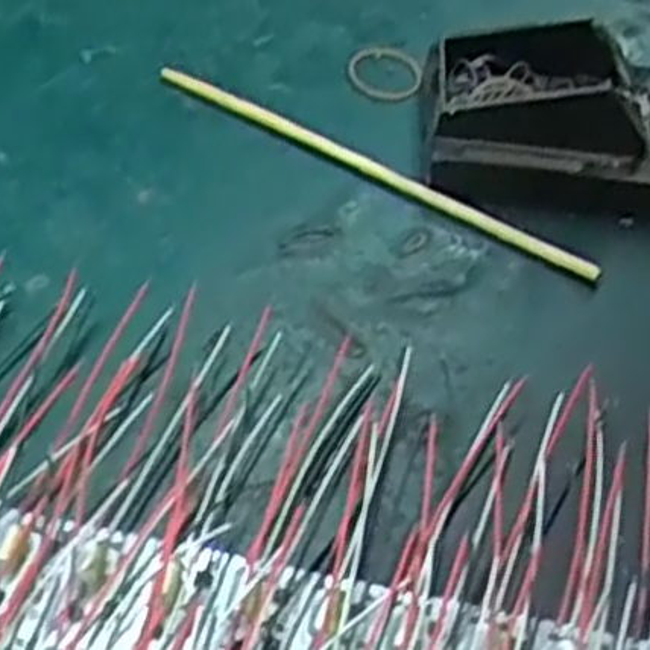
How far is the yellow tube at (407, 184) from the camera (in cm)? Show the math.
Edges: (159, 70), (600, 276)
True size: about 18.8 cm
Apparent size = sqrt((600 - 159)^2 + (276 - 70)^2) = 487 px
Focal length: about 1140 px
Distance = focal length * true size / apparent size = 1140 * 18.8 / 487 = 44.0 cm
